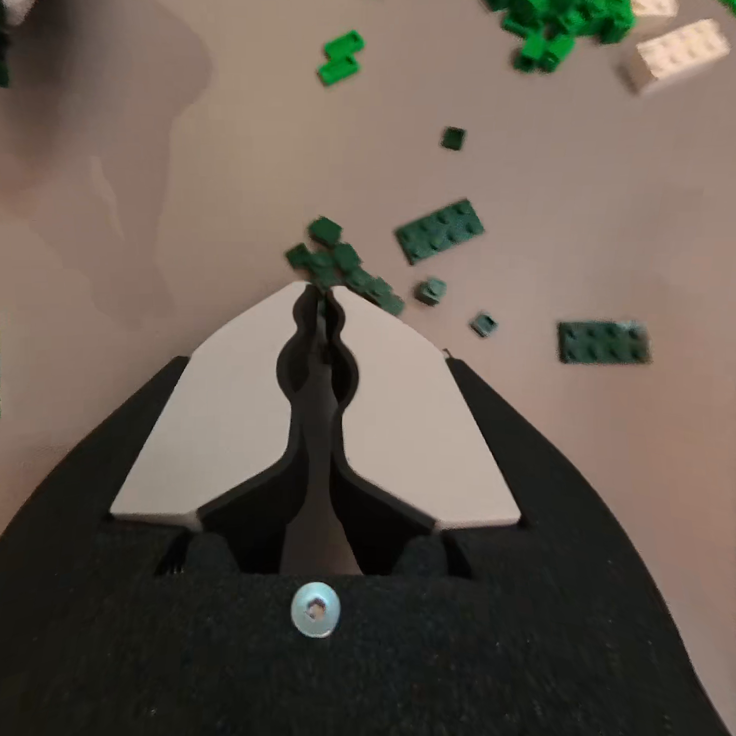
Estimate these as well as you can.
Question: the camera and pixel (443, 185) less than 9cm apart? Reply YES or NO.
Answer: NO.

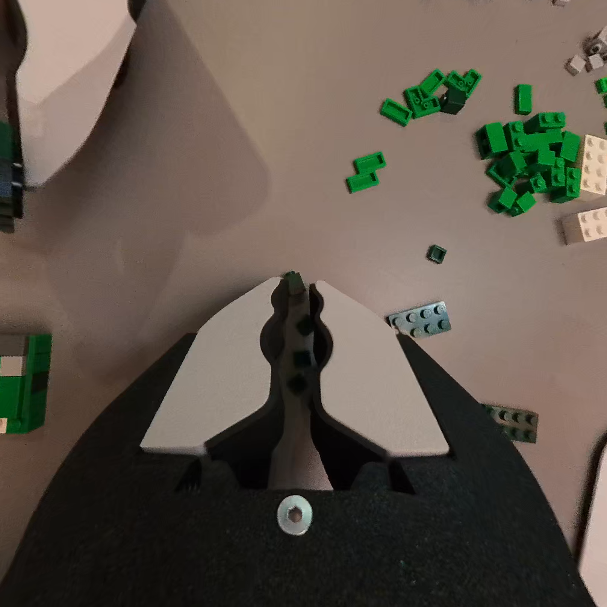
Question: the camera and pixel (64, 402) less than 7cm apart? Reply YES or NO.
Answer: NO.

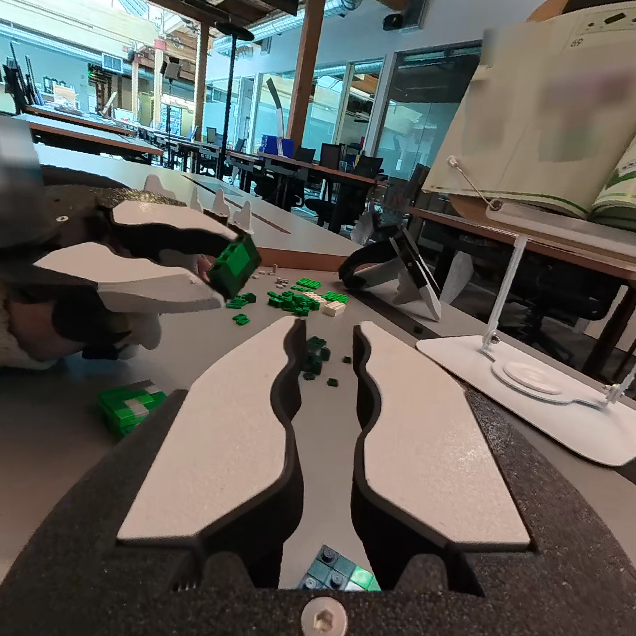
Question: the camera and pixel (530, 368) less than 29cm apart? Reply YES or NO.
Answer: NO.

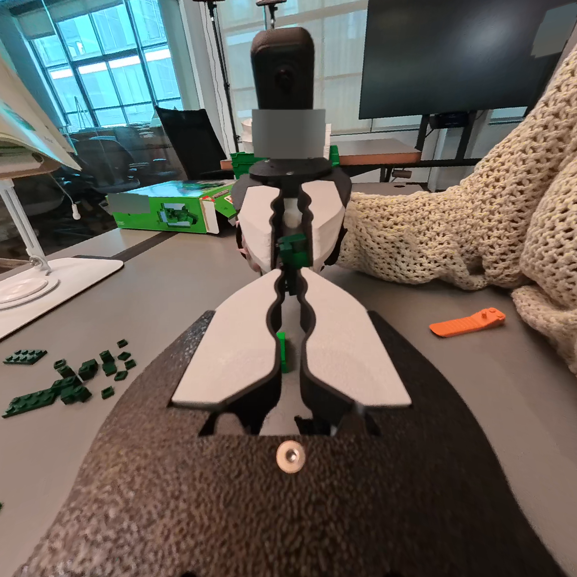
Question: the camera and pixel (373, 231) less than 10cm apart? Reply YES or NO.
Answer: NO.

